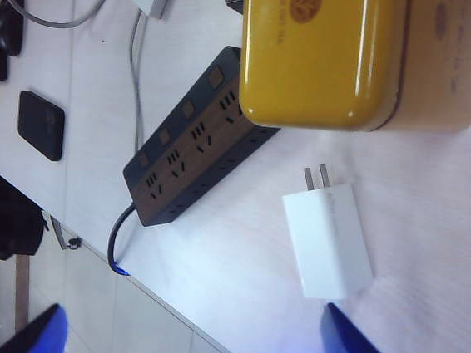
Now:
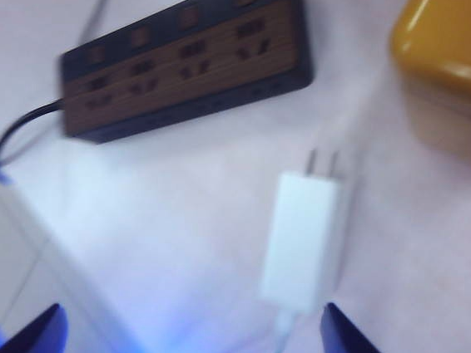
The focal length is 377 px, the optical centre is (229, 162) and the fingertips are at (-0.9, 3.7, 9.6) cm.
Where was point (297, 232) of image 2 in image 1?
[308, 238]
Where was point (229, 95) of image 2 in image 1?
[235, 152]
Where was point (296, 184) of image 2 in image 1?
[294, 201]
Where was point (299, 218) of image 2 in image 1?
[305, 227]
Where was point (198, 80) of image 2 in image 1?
[209, 150]
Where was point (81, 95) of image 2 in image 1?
[144, 193]
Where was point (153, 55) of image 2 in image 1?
[176, 145]
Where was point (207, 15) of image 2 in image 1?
[199, 102]
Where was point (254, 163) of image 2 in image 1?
[276, 194]
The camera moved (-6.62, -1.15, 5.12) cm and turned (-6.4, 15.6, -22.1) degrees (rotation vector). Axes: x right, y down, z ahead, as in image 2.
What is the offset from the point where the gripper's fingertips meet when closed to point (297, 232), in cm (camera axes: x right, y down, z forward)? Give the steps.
In image 1: (308, 238)
Lens distortion: small
Corrected for the turn = (308, 238) rotated by (6.4, -15.6, 22.1) degrees = (181, 199)
Parallax in x = 181 − 297 = -116 px
Pixels from centre = 181 − 229 = -48 px
Depth = (focal length × move right − pixels from centre × move ahead) / parallax = (377 × (-6.62) − (-48) × 5.12) / (-116) = (-2495.74 − (-245.76)) / (-116) = -2249.98 / (-116) = 19.4 cm
Right of the camera = (x − centre x) × depth / focal length = (297 − 229) × 19.4 / 377 = 3.5 cm
Down from the camera = (y − centre y) × depth / focal length = (232 − 162) × 19.4 / 377 = 3.6 cm
Offset = (right, down, depth) − fingertips = (3.5, 3.6, 19.4) − (-0.9, 3.7, 9.6) = (4.4, -0.1, 9.8) cm
Between the fingers? no
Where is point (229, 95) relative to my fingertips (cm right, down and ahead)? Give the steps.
In image 1: (235, 152)
Lens distortion: small
Corrected for the turn = (235, 152) rotated by (6.4, -15.6, 22.1) degrees = (144, 92)
Parallax in x = 144 − 229 = -85 px
Pixels from centre = 144 − 229 = -85 px
Depth = (focal length × move right − pixels from centre × move ahead) / parallax = (377 × (-6.62) − (-85) × 5.12) / (-85) = (-2495.74 − (-435.2)) / (-85) = -2060.54 / (-85) = 24.2 cm
Right of the camera = (x − centre x) × depth / focal length = (229 − 229) × 24.2 / 377 = 0.0 cm
Down from the camera = (y − centre y) × depth / focal length = (95 − 162) × 24.2 / 377 = -4.3 cm
Offset = (right, down, depth) − fingertips = (0.0, -4.3, 24.2) − (-0.9, 3.7, 9.6) = (0.9, -8.0, 14.6) cm
Between the fingers? no
